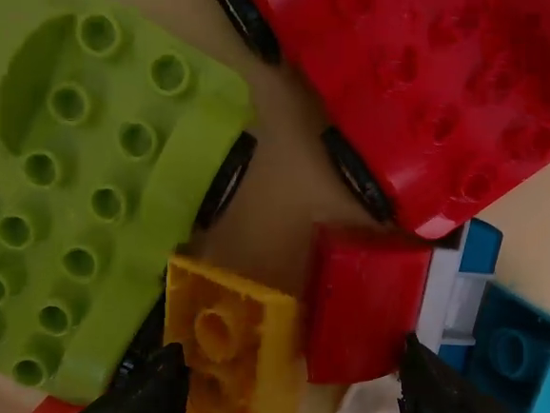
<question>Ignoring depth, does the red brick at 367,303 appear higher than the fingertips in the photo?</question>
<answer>Yes.</answer>
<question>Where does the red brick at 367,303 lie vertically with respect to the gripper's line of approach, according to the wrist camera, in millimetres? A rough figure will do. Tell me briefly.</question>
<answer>It's 18 mm up.</answer>
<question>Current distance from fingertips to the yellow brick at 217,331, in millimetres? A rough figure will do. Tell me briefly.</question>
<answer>Roughly 21 mm.</answer>
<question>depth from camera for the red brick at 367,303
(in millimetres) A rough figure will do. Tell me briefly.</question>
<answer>Looks like 88 mm.</answer>
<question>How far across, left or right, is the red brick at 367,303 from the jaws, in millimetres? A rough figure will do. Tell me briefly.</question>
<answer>Around 18 mm to the right.</answer>
